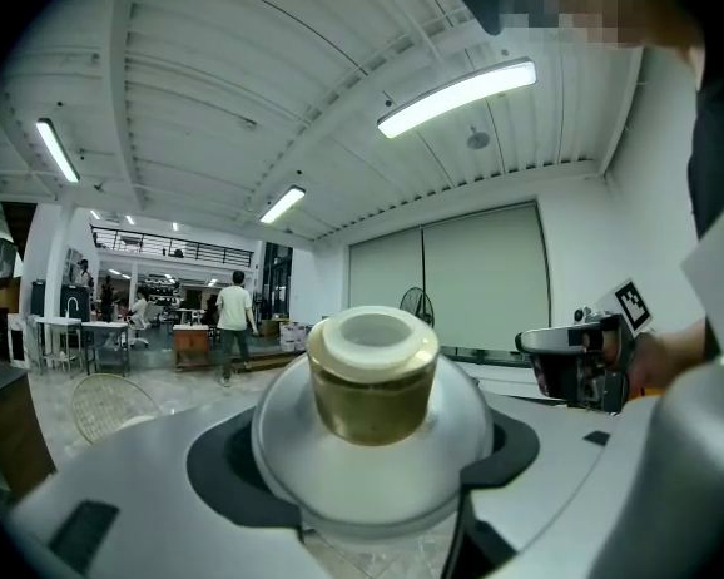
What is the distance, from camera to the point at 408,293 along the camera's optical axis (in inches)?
98.22

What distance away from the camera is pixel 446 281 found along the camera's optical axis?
2790 millimetres

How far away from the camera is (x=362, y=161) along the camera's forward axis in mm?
2059

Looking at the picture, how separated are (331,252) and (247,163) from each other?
2.679 metres

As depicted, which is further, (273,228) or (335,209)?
(273,228)

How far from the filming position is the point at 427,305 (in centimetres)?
207.9

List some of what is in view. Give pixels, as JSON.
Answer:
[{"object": "capped container", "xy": [373, 384]}]

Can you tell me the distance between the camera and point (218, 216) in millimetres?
3188

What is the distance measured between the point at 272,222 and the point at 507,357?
484.4 centimetres

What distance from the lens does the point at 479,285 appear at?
2452 mm

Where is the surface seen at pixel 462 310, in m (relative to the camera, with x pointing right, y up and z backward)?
(1.486, -0.303, -2.584)

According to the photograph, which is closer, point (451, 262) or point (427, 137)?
point (427, 137)

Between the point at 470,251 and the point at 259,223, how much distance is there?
163.70 inches

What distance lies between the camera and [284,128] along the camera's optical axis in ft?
4.970

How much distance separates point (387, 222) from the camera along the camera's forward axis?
3283mm

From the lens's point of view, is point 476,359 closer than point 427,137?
No

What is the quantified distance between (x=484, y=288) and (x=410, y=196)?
1.801 metres

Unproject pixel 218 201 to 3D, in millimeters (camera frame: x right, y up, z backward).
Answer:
(-2508, 1551, -2700)
